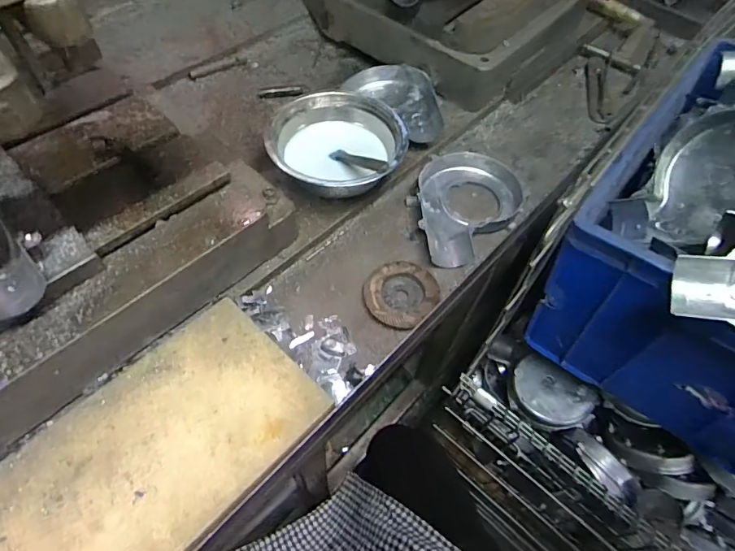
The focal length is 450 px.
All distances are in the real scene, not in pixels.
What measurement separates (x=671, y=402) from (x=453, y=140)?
50.5cm

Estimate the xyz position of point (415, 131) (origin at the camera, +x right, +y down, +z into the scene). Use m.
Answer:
(0.076, -0.230, 0.720)

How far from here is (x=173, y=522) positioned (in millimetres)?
392

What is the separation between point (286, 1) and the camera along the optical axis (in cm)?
93.9

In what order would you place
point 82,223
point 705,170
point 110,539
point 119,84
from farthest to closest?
point 119,84, point 705,170, point 82,223, point 110,539

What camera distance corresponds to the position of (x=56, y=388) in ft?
1.412

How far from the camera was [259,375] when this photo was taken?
467mm

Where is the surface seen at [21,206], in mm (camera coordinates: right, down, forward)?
(-355, -71, 464)

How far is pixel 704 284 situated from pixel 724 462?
0.333 m

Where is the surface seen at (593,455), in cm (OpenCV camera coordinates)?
(35.8, 28.5, 71.4)

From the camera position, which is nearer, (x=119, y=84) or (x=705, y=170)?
(x=705, y=170)

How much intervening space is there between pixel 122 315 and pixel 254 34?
2.188ft

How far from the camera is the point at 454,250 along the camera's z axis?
0.613 m

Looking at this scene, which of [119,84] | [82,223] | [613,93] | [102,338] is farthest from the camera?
[613,93]

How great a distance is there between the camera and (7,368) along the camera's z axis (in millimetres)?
396

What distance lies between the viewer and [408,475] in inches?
30.84

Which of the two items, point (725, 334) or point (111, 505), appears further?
point (725, 334)

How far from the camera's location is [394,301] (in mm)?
574

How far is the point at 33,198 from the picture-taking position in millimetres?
468

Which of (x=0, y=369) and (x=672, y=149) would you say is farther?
(x=672, y=149)

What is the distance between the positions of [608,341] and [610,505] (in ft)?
0.864

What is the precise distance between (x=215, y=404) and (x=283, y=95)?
55.7 cm

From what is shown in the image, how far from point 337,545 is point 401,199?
52.3cm
